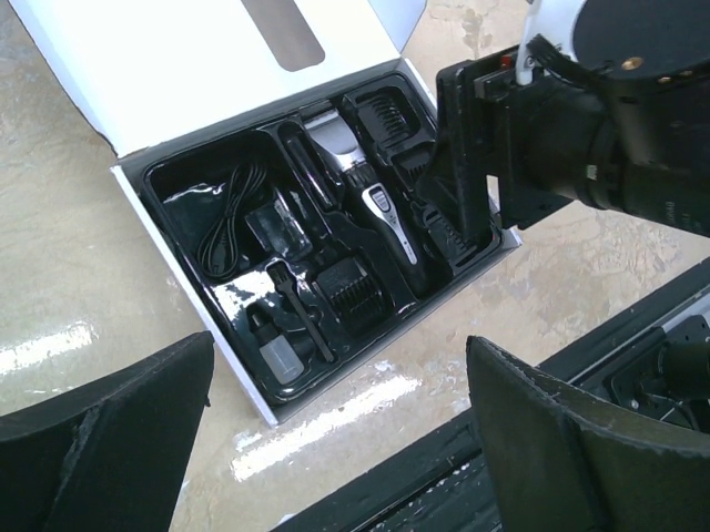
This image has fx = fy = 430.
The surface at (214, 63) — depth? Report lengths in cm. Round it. 32 centimetres
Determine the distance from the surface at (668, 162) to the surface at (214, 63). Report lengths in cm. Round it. 30 centimetres
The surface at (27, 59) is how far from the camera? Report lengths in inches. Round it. 13 inches
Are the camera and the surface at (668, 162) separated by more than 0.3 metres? no
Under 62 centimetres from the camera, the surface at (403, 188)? yes
